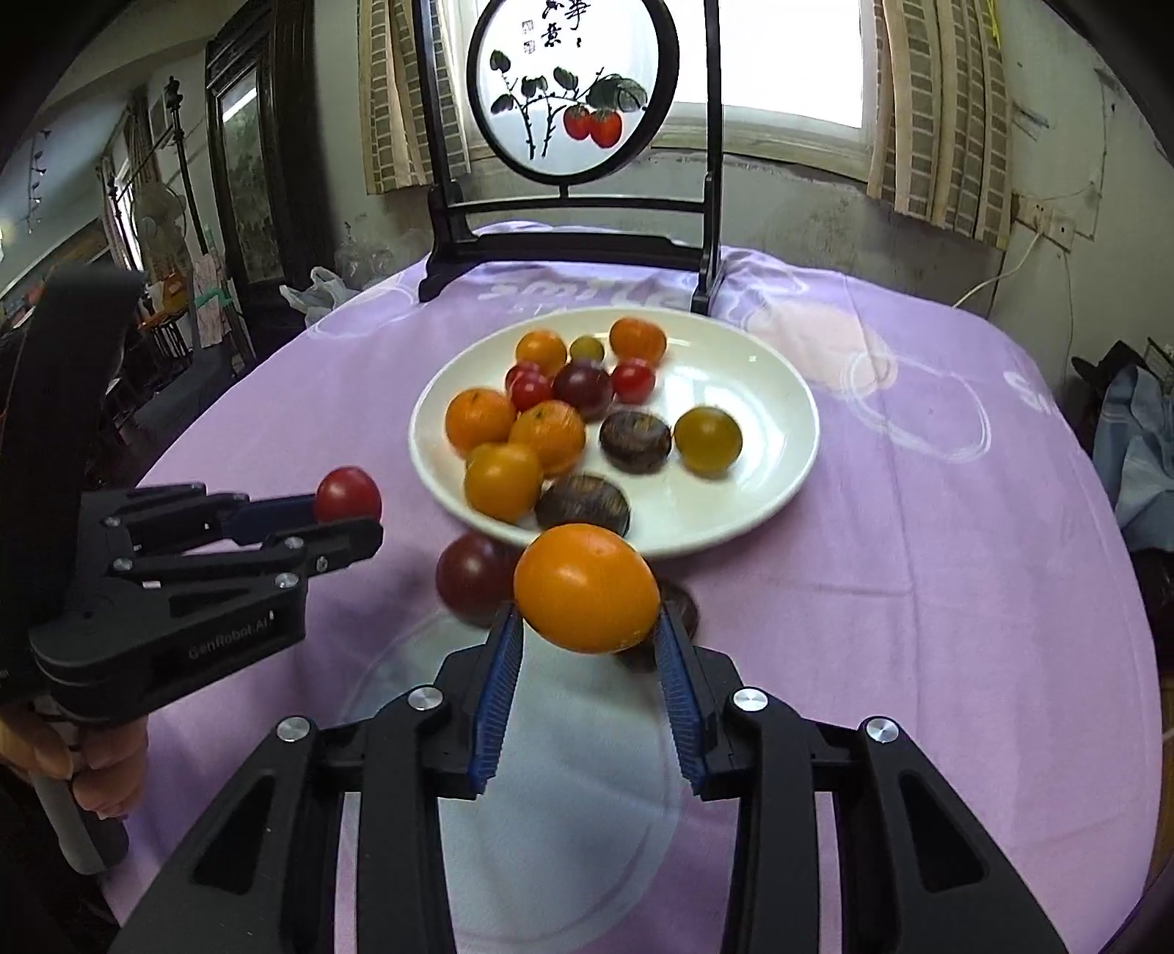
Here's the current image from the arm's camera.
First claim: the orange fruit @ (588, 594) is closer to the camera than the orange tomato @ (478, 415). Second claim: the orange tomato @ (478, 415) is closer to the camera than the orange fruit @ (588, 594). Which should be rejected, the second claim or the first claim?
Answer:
the second claim
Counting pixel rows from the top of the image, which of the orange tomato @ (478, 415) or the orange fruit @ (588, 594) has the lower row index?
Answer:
the orange tomato
